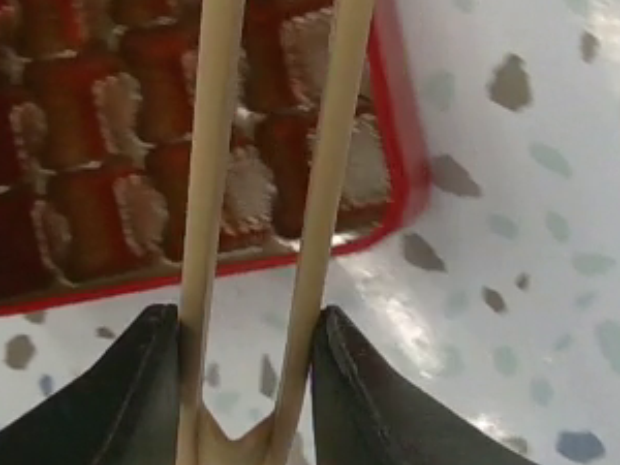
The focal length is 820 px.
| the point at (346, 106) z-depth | 0.12m. |
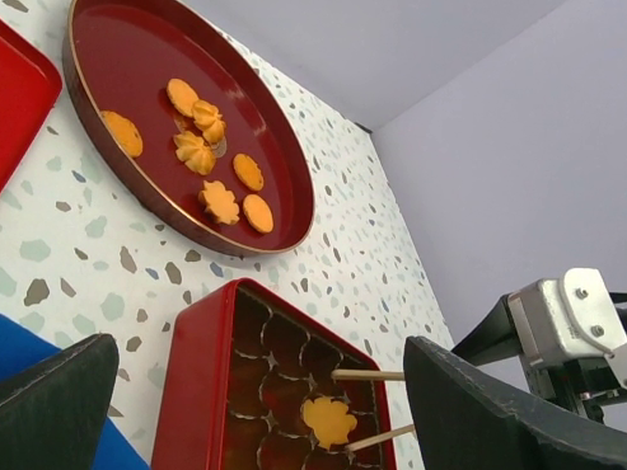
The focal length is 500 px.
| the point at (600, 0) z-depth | 0.84m. |
